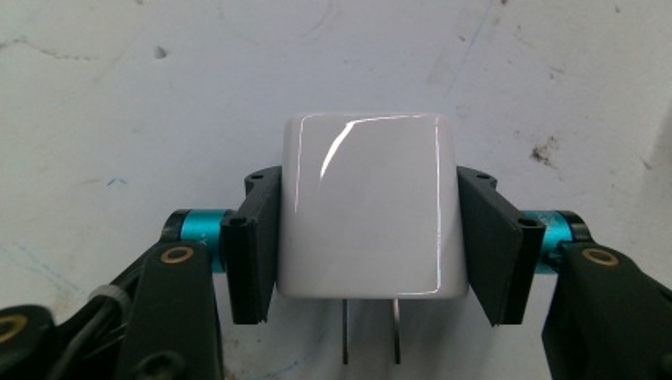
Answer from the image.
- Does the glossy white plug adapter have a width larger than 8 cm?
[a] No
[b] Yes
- a
